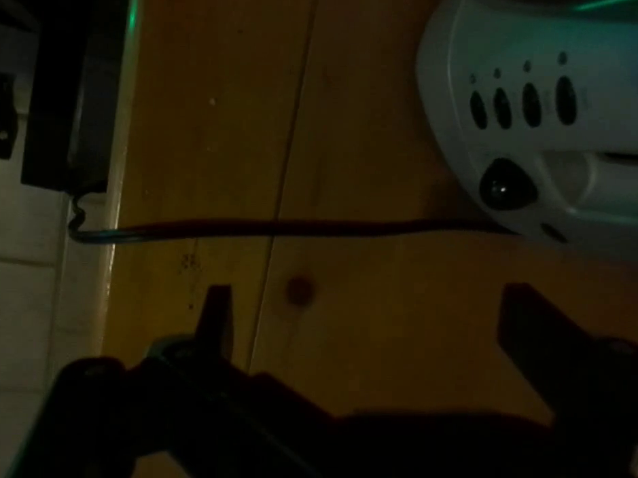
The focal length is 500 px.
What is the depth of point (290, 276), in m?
0.27
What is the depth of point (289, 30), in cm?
24.5
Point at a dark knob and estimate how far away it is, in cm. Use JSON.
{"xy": [509, 185], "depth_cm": 21.5}
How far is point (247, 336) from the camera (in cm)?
27.5
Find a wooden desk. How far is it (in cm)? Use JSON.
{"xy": [204, 158], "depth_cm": 25.0}
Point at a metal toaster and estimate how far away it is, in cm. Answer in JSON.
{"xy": [612, 135], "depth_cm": 16.4}
